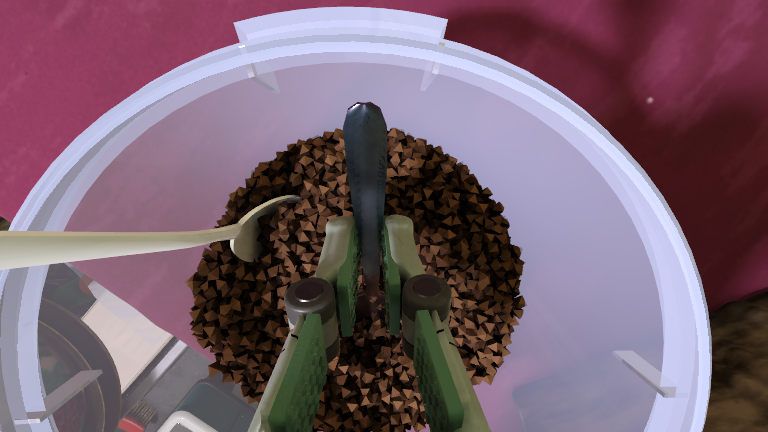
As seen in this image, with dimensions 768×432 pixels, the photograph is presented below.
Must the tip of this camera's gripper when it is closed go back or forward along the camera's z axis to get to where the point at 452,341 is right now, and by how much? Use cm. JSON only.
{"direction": "back", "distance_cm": 4.1}

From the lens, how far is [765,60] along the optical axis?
212mm

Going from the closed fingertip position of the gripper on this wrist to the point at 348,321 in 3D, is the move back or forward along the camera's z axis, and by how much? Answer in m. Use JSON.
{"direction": "back", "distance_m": 0.024}

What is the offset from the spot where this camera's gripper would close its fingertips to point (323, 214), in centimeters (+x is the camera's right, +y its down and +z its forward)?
(-2.7, -1.8, 4.4)

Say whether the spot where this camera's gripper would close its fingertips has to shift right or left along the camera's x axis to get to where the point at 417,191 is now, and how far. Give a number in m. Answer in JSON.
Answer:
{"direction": "right", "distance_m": 0.024}

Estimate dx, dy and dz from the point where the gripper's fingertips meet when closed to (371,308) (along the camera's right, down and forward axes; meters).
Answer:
(-0.002, 0.042, 0.078)

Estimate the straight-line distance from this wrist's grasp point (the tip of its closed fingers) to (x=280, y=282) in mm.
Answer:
70

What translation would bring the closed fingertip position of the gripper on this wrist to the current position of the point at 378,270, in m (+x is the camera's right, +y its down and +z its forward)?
(0.003, 0.008, 0.020)

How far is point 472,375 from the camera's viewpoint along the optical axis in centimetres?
18.7

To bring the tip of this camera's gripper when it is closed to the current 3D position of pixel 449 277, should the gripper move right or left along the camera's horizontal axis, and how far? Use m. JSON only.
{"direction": "right", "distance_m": 0.041}

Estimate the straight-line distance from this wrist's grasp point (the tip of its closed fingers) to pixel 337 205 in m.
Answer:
0.05

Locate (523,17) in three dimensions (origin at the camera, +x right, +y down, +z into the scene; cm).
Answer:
(8.6, -12.2, 20.3)

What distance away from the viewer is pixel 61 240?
0.08 meters

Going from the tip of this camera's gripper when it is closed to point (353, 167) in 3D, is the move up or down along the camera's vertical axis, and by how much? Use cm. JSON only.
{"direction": "up", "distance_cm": 3.4}

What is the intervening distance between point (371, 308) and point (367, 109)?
14.6cm

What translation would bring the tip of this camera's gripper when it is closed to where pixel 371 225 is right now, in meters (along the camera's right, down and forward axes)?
(0.001, -0.014, -0.002)

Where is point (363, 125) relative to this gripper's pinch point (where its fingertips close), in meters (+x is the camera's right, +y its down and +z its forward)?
(-0.001, -0.046, -0.032)

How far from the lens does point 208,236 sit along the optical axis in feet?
0.42
